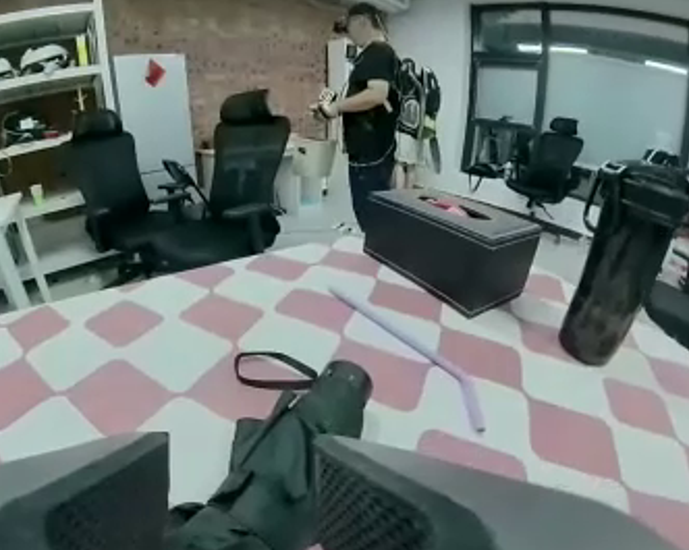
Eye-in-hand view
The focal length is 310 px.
Operator: The spot at pixel column 158, row 19 to the spot at pixel column 94, row 32, how far? Give it in feet. No need to be exact.
Robot: approx. 3 ft
Operator: How much further from the camera does the spot at pixel column 158, row 19 appear to be than the spot at pixel column 517, row 320? Give it in feet. No need to be exact.
Robot: approx. 5 ft
Operator: I want to know how far the spot at pixel column 494, row 397 is from the camera. Give it in feet. No need to be exact.
Robot: approx. 1 ft
Operator: Compare the depth of the spot at pixel column 204, row 115 and the spot at pixel column 185, row 127. Which is farther?
Robot: the spot at pixel column 204, row 115
